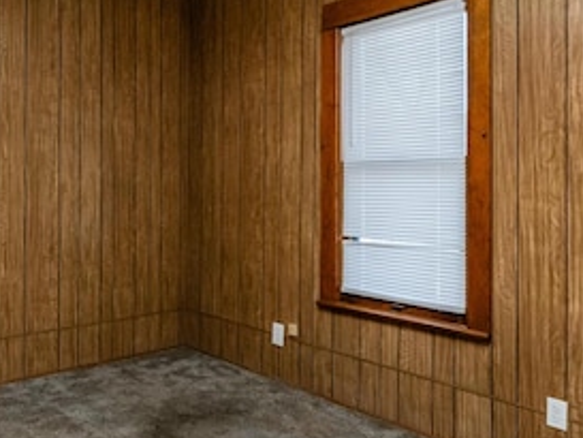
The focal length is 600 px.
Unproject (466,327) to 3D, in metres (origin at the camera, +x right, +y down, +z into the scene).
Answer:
(0.77, 0.49, 3.07)

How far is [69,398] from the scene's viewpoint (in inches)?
132

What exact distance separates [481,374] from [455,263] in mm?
508

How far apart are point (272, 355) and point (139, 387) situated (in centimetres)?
86

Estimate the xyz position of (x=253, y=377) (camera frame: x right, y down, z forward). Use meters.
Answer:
(-0.28, 1.00, 3.98)

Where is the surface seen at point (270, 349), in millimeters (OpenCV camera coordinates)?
(-173, 824, 3981)

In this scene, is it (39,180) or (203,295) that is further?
(203,295)

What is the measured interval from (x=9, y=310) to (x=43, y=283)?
0.28 metres

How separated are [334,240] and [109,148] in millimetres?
1668

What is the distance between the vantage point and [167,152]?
4.40 meters

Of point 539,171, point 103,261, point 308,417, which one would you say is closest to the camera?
point 539,171

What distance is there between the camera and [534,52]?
2.80m

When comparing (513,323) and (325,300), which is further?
(325,300)

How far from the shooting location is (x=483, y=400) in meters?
3.02

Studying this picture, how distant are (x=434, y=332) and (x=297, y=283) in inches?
36.3

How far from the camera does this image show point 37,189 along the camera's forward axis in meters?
3.64

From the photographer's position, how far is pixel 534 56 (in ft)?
9.20

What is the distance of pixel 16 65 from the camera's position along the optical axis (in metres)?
3.48

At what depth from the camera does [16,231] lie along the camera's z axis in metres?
3.55

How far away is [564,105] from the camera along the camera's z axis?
274 centimetres

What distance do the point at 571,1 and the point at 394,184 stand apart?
116 centimetres

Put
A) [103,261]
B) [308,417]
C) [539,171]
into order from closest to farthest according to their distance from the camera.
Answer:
[539,171] → [308,417] → [103,261]
